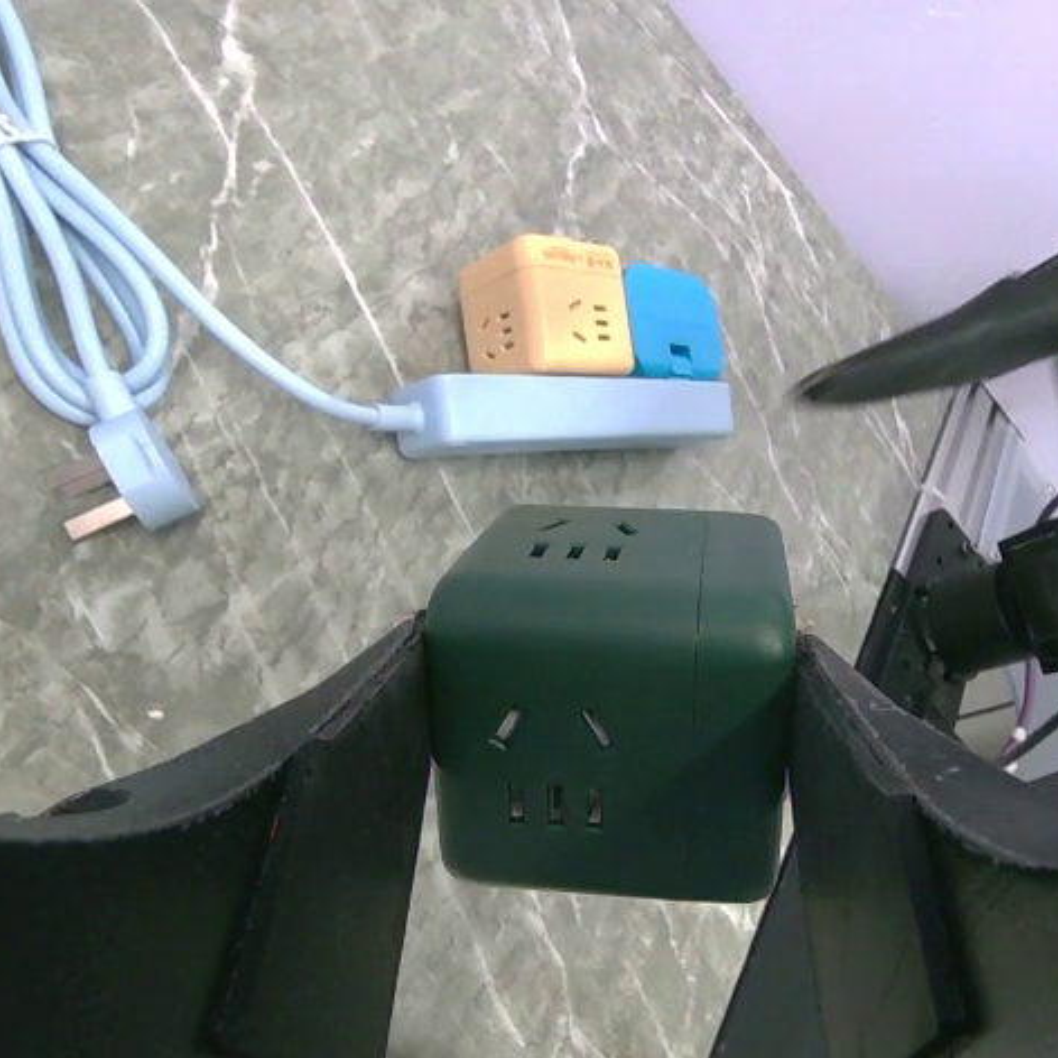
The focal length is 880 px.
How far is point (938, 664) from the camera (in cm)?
55.1
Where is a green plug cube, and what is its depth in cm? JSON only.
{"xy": [615, 644], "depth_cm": 13.0}
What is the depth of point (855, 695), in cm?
11.0
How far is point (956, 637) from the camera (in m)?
0.539
